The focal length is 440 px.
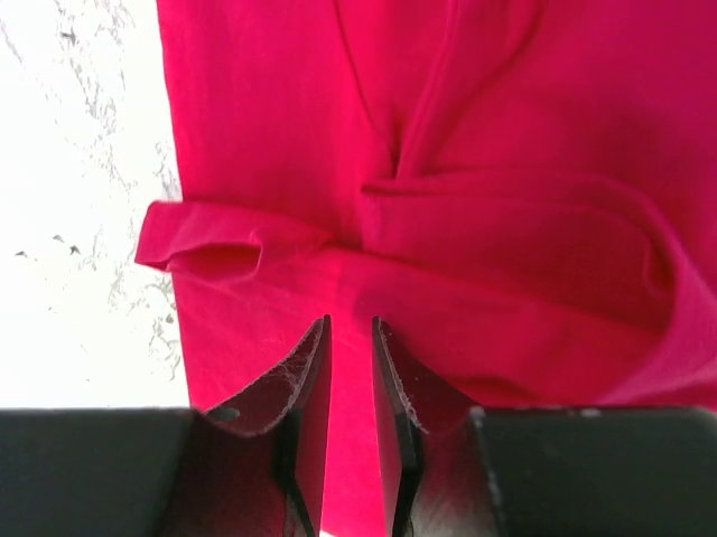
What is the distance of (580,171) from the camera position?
12.0 centimetres

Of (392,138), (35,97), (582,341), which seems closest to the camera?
(582,341)

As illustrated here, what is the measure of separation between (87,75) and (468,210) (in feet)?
0.712

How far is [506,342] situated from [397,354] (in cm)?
4.8

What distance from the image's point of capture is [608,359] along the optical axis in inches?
4.87

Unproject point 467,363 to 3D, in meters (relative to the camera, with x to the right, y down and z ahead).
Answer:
(0.038, 0.032, 0.148)

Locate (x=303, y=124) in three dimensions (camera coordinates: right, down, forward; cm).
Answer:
(-2.0, -5.5, 16.5)

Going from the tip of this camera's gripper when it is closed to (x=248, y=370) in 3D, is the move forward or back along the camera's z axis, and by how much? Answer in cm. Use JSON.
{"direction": "forward", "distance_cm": 6.6}

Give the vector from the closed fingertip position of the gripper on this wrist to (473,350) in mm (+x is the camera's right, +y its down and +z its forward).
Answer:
(41, 6, -3)

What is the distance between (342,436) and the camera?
194mm

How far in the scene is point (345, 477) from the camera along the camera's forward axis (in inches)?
7.86

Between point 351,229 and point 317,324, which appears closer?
point 317,324

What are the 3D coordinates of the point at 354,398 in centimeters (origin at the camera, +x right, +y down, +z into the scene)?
(-0.1, 5.5, 18.5)

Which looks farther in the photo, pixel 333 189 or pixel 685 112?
pixel 333 189

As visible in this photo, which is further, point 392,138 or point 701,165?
point 392,138

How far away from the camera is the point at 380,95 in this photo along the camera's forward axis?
14.6 centimetres

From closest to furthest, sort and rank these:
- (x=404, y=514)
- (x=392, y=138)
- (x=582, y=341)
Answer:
(x=404, y=514) < (x=582, y=341) < (x=392, y=138)

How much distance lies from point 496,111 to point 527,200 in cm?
2.7

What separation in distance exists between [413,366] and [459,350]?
0.053m

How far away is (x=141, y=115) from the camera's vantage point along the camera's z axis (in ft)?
0.719

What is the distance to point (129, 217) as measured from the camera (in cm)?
25.2

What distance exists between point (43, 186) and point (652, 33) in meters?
0.336

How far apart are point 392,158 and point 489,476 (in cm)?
12.9

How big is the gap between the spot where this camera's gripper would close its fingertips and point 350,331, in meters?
0.022

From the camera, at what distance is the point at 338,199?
16.5cm

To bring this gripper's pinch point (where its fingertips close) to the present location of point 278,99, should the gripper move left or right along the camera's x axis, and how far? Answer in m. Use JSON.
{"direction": "left", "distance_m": 0.028}

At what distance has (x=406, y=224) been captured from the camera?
14.8 centimetres
